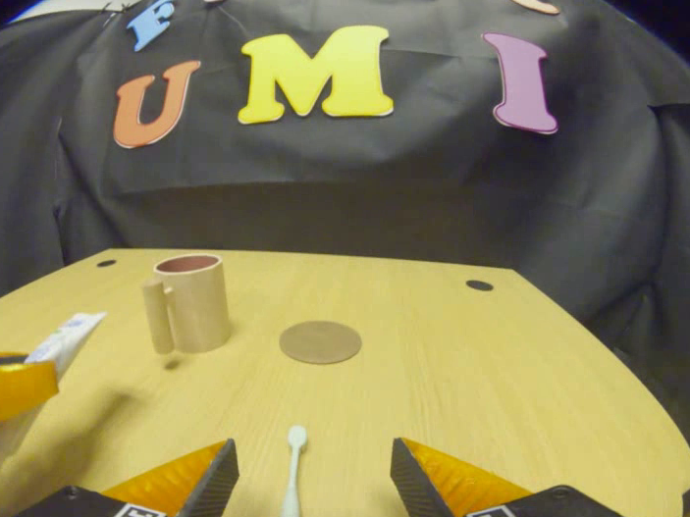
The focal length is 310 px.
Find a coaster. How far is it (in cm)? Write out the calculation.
Pixel: (319, 341)
Edge pixels: (279, 342), (360, 342)
Apparent span = 360 − 279 = 81 px
True span ≈ 9.4 cm
Distance = focal length × true span ÷ apparent span = 310 × 9.4 ÷ 81 = 36.0 cm
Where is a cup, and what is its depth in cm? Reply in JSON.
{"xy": [184, 292], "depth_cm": 29.9}
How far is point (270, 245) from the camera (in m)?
0.731
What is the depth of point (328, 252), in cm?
71.6
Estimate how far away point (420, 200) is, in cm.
60.7
